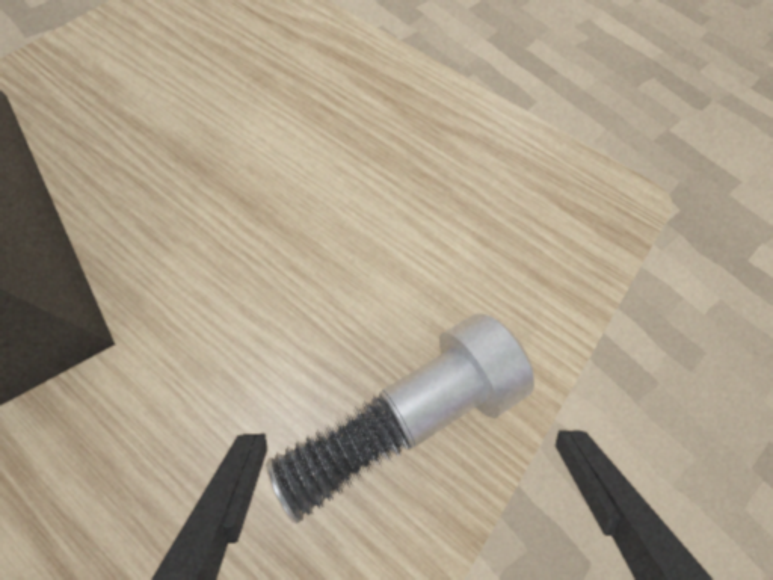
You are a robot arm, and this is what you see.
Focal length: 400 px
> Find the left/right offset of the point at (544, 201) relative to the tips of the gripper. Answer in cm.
Estimate: 6.6 cm to the right.
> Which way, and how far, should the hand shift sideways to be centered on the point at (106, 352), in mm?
105 mm to the left.
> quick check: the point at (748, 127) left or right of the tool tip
The answer is right.
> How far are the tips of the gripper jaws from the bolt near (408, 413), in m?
Distance is 0.009 m.
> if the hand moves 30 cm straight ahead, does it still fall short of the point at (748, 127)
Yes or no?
no
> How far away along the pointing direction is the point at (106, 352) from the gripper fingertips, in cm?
4.1 cm ahead.
